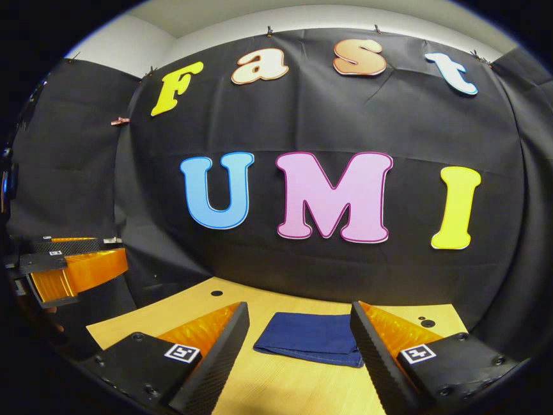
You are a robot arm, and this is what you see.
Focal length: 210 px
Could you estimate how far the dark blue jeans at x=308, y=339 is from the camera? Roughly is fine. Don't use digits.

Eighteen inches

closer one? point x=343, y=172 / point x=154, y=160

Point x=343, y=172

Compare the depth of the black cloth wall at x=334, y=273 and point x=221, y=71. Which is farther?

Point x=221, y=71

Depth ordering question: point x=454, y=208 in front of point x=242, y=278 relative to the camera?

Yep

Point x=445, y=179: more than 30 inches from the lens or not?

Nope

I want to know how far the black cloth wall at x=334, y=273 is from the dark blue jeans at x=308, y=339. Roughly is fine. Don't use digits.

Eleven inches

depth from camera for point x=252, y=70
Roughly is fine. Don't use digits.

Twenty-eight inches

